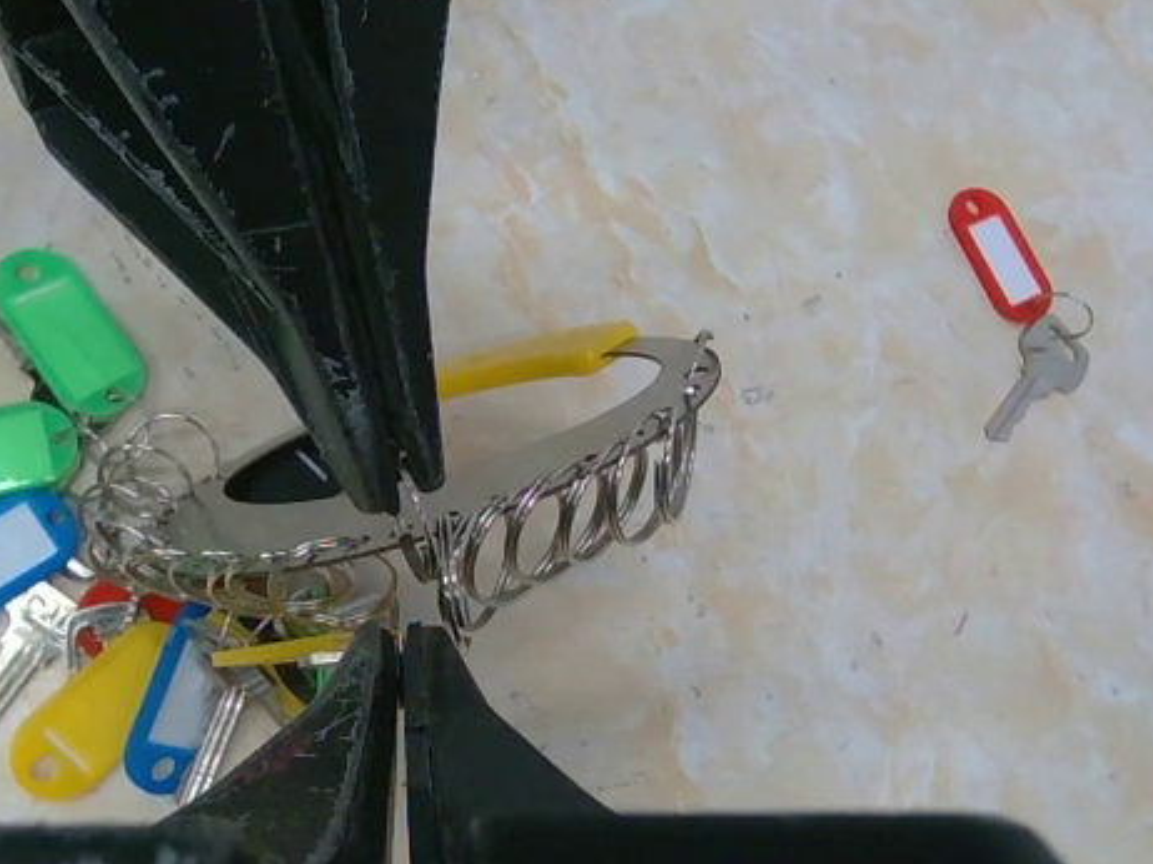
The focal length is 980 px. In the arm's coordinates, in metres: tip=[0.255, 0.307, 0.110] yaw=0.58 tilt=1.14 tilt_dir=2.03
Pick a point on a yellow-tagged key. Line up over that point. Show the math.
Yellow-tagged key: at (71, 742)
Where the gripper would land: (314, 691)
Offset right in the image ≈ -0.056 m
Offset up in the image ≈ -0.012 m
Image right, in the arm's axes = (cos(yaw), sin(yaw)) = (cos(0.58), sin(0.58)) = (0.836, 0.548)
Image up, in the arm's axes = (-sin(yaw), cos(yaw)) = (-0.548, 0.836)
Move = offset right * image right + offset up * image up = -0.056 * (0.836, 0.548) + (-0.012) * (-0.548, 0.836) = (-0.040, -0.041) m
Goal = tip + move = (0.255, 0.307) + (-0.040, -0.041) = (0.215, 0.266) m
Length of the move = sqrt((-0.040)^2 + (-0.041)^2) = 0.057 m
Lined up already (within 0.02 m)? 0.057 >= 0.02, so no
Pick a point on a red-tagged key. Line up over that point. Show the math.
Red-tagged key: at (1002, 258)
Where the gripper would land: (314, 691)
Offset right in the image ≈ 0.219 m
Offset up in the image ≈ 0.143 m
Image right, in the arm's axes = (cos(yaw), sin(yaw)) = (cos(0.58), sin(0.58)) = (0.836, 0.548)
Image up, in the arm's axes = (-sin(yaw), cos(yaw)) = (-0.548, 0.836)
Move = offset right * image right + offset up * image up = 0.219 * (0.836, 0.548) + 0.143 * (-0.548, 0.836) = (0.105, 0.240) m
Goal = tip + move = (0.255, 0.307) + (0.105, 0.240) = (0.360, 0.547) m
Length of the move = sqrt(0.105^2 + 0.240^2) = 0.262 m
Lined up already (within 0.02 m)? 0.262 >= 0.02, so no
